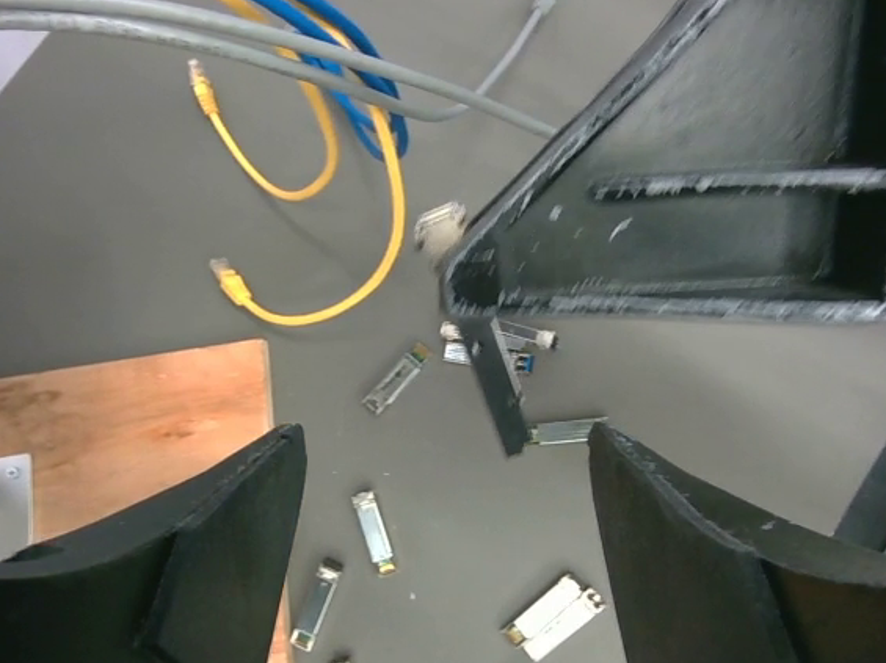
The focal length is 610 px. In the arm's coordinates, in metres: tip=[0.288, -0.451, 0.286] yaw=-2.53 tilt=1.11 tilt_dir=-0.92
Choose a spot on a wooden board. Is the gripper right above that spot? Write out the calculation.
Wooden board: pixel (113, 433)
Where the gripper would land: (485, 484)
Offset right in the image ≈ -0.257 m
Offset up in the image ≈ 0.035 m
Image right, in the arm's axes = (cos(yaw), sin(yaw)) = (cos(-2.53), sin(-2.53)) = (-0.819, -0.574)
Image up, in the arm's axes = (-sin(yaw), cos(yaw)) = (0.574, -0.819)
Move = offset right × image right + offset up × image up = -0.257 × (-0.819, -0.574) + 0.035 × (0.574, -0.819) = (0.231, 0.119) m
Target = tip + move = (0.288, -0.451) + (0.231, 0.119) = (0.519, -0.332) m
Distance to move = √(0.231² + 0.119²) = 0.260 m
Lined up (within 0.02 m)? 0.260 ≥ 0.02, so no
